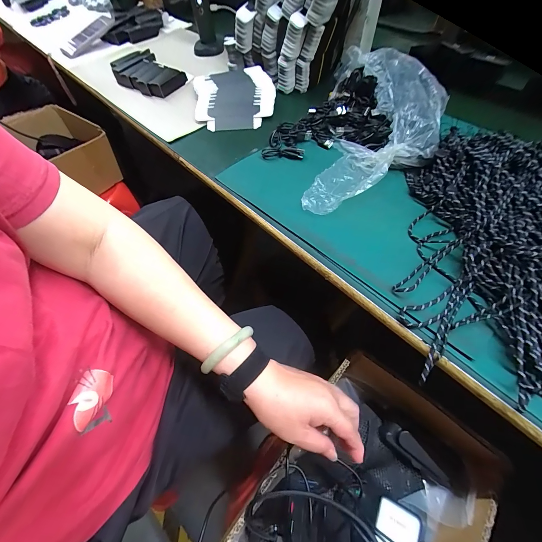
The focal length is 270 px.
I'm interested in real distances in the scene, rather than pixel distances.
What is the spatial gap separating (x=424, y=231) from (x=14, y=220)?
0.424 metres

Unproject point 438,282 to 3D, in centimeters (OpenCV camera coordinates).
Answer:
(18.9, 1.3, 30.4)

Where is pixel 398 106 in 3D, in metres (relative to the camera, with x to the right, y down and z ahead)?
(0.186, -0.240, 0.394)

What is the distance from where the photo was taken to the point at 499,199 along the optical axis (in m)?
0.315

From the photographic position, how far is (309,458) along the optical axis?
0.423 metres

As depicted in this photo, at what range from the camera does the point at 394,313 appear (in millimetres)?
293

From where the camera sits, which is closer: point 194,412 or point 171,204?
point 194,412

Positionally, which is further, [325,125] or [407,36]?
[407,36]

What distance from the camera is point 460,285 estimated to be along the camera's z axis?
299 millimetres

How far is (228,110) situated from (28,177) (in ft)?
1.395

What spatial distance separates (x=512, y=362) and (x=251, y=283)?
0.573 metres

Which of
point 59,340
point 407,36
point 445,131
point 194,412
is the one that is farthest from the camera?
point 407,36

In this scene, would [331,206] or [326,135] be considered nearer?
[331,206]

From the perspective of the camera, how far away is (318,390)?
29.0cm

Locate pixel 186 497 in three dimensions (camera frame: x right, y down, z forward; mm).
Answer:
(-233, 622, 739)

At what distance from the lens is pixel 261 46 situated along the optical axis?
0.592 metres

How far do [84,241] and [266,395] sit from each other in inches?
9.30

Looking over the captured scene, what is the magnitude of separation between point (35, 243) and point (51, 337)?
0.091 meters

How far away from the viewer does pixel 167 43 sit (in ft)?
2.779

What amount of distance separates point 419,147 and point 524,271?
214 mm

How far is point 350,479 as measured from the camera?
40.2 cm

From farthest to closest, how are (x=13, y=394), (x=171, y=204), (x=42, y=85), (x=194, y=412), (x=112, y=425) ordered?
(x=42, y=85)
(x=171, y=204)
(x=194, y=412)
(x=112, y=425)
(x=13, y=394)

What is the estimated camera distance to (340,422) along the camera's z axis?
27.9cm
